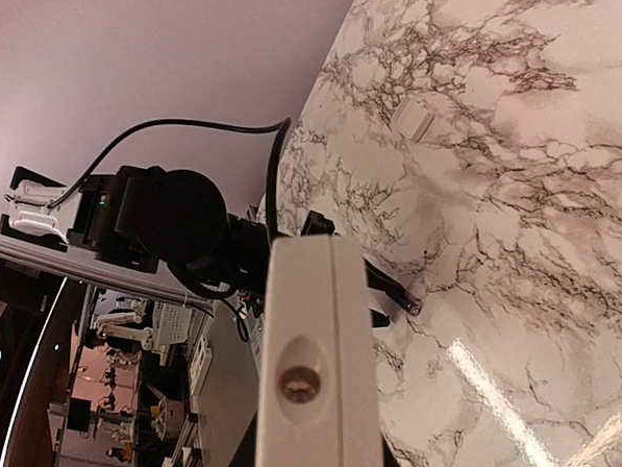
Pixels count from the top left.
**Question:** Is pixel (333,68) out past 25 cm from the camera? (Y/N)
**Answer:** Y

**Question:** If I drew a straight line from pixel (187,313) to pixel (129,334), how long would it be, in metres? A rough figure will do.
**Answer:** ~0.47 m

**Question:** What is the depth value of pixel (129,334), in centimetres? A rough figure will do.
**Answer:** Roughly 134 cm.

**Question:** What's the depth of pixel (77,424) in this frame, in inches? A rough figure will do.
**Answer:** Its depth is about 101 in.

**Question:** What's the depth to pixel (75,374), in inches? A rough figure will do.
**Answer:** Somewhere near 120 in.

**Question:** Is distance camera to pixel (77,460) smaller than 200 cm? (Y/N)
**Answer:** N

